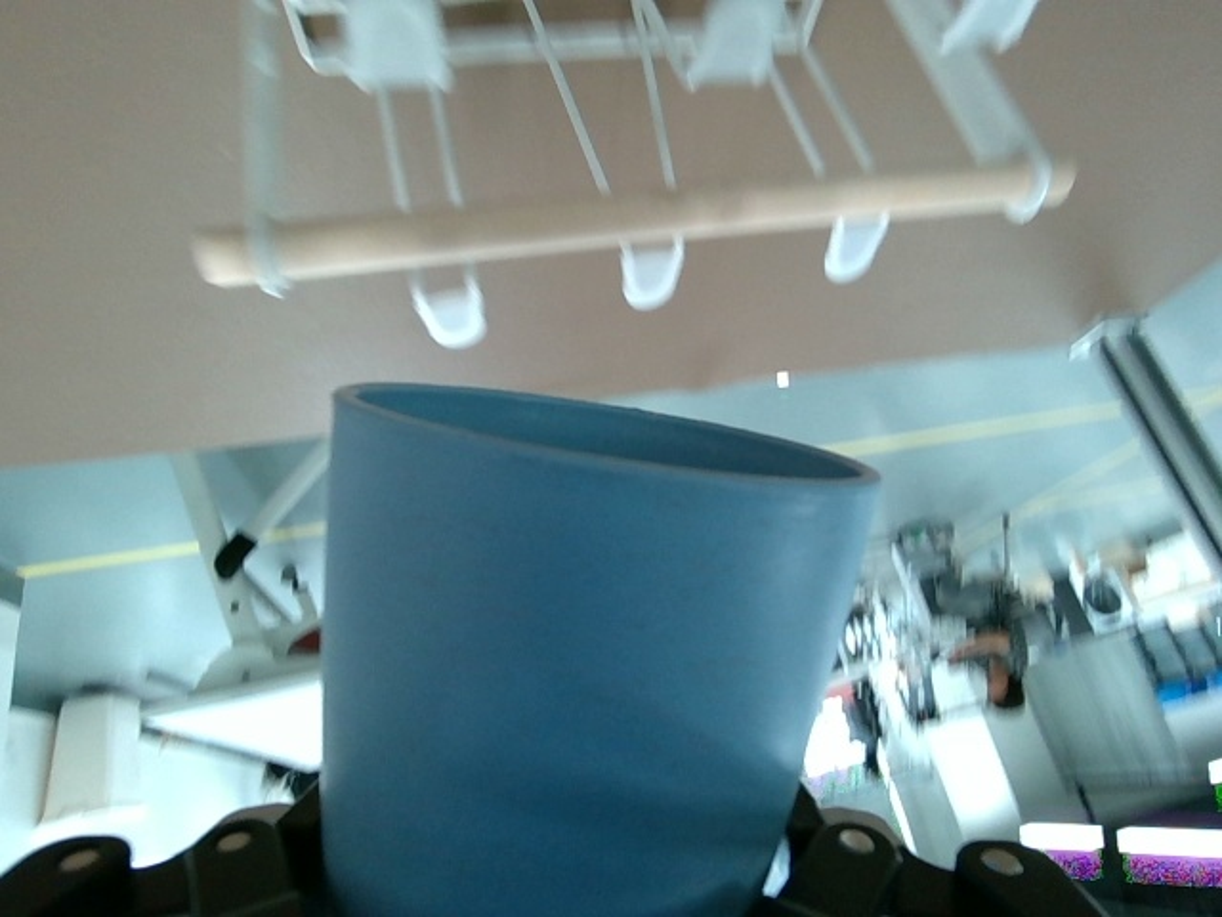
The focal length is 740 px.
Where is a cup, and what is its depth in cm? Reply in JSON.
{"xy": [575, 652], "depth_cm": 7.7}
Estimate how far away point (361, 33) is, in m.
0.16
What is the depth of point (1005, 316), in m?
0.68
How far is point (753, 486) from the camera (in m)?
0.08
